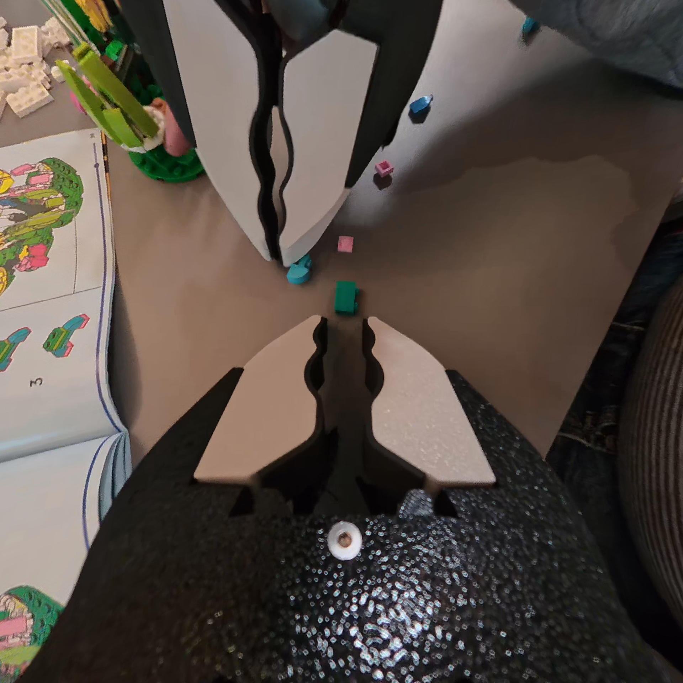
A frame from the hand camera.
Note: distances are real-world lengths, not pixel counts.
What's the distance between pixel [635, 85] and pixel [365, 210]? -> 7.5 inches.
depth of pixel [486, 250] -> 6.2 inches.
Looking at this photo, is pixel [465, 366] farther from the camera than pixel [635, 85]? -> No.
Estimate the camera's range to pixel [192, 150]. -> 6.6 inches.
